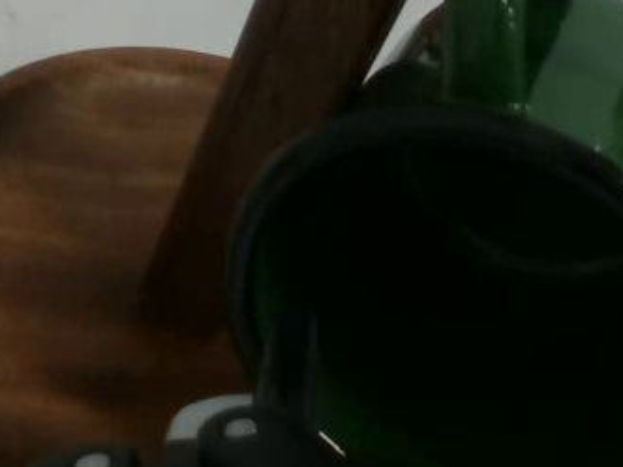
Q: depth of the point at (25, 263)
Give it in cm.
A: 27.8 cm from the camera.
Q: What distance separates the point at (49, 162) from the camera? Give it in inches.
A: It's 11.7 in away.
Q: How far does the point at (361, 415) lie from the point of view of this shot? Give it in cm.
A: Its depth is about 22.6 cm.
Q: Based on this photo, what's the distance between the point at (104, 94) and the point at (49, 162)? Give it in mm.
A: Close to 30 mm.
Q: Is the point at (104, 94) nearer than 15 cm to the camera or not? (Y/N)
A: N
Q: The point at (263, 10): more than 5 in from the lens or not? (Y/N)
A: Y
